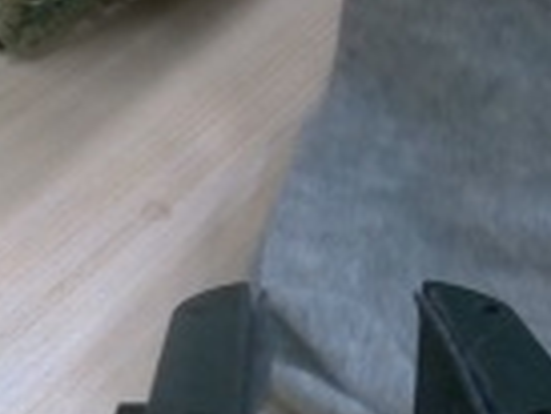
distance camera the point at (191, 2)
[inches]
9.4 inches
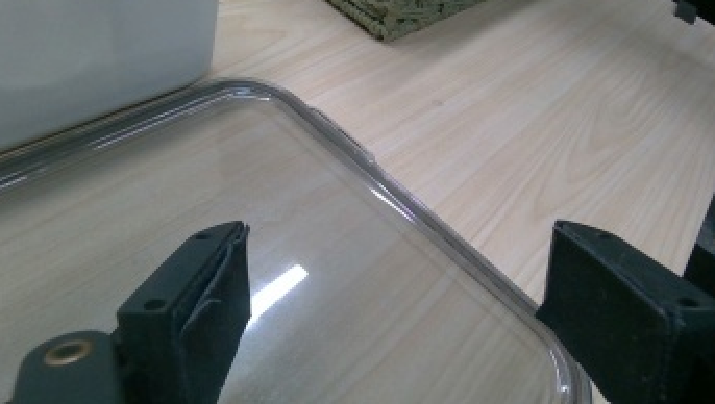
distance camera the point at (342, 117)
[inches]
8.8 inches
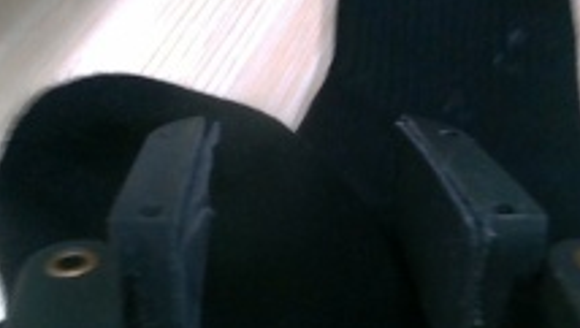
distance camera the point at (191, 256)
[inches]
3.0 inches
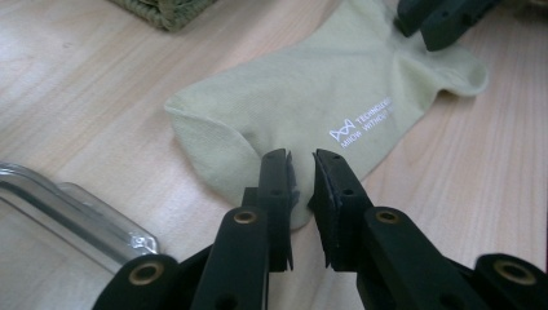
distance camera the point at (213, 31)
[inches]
5.7 inches
